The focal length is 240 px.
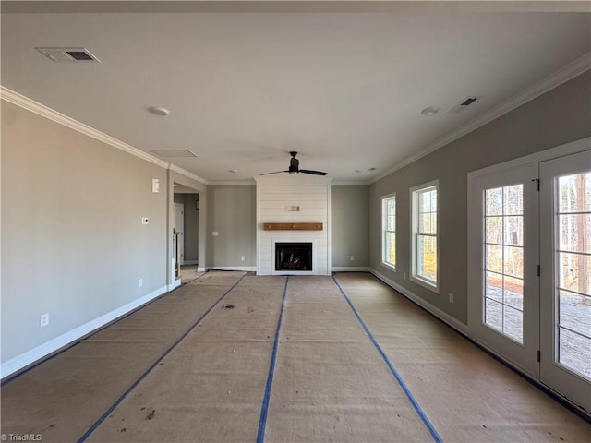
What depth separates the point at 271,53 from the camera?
5.52 feet

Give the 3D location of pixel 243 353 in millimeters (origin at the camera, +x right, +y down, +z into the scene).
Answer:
(-565, 1425, 2605)

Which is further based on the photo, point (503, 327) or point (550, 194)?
point (503, 327)

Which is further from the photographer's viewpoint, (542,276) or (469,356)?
(469,356)

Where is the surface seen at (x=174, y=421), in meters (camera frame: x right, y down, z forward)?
(-0.86, 1.42, 1.71)

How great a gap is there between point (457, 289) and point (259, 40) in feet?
11.6

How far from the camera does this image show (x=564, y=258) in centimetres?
193

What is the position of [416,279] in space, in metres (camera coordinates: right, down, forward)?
(2.16, 1.03, 4.28)

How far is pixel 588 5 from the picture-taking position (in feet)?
3.45

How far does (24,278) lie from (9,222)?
0.56 m

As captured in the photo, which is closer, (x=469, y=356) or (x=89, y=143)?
(x=469, y=356)

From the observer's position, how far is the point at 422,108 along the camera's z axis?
98.3 inches

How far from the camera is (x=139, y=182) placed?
4133 mm

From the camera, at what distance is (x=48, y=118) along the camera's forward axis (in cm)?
258

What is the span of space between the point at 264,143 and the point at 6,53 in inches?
98.1

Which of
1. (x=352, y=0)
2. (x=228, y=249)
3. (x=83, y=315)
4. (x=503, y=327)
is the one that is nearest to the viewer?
(x=352, y=0)

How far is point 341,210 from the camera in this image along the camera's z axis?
23.2 feet

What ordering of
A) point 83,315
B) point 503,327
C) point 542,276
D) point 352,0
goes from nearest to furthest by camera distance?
point 352,0, point 542,276, point 503,327, point 83,315

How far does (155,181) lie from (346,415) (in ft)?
15.3

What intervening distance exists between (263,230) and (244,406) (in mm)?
4924

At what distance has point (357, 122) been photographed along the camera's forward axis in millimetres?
2859

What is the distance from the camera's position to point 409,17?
54.4 inches

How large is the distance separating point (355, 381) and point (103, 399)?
208cm
